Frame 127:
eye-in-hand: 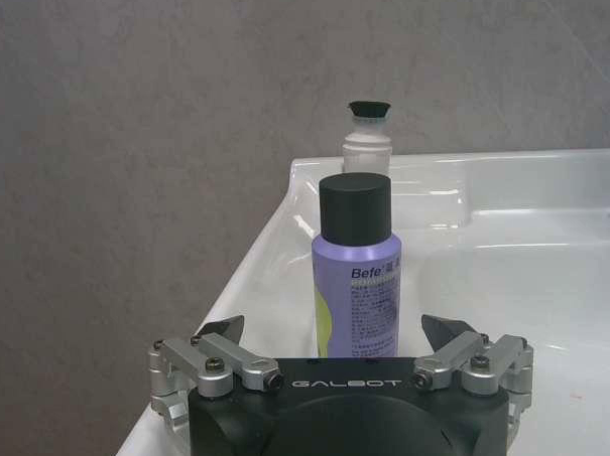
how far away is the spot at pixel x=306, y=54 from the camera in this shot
Approximately 486 mm
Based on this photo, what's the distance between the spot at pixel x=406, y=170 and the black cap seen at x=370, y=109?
Approximately 204 mm
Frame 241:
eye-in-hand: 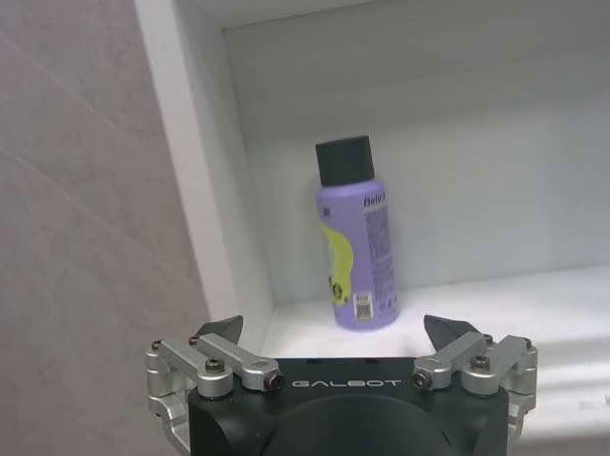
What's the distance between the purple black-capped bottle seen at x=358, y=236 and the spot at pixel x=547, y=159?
Approximately 155 mm
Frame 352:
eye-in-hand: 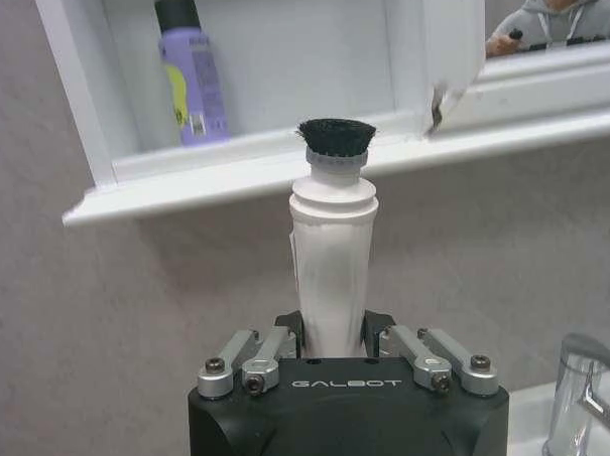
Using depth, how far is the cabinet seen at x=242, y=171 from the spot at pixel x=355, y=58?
Approximately 184 mm
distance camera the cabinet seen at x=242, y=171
Approximately 325 mm
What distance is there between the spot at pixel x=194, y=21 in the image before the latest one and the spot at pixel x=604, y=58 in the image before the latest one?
Approximately 263 mm
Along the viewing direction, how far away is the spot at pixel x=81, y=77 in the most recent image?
Approximately 303 mm
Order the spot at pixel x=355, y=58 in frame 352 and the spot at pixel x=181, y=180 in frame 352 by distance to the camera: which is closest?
The spot at pixel x=181, y=180 in frame 352
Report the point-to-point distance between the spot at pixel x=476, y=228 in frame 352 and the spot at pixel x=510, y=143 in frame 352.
Approximately 170 mm
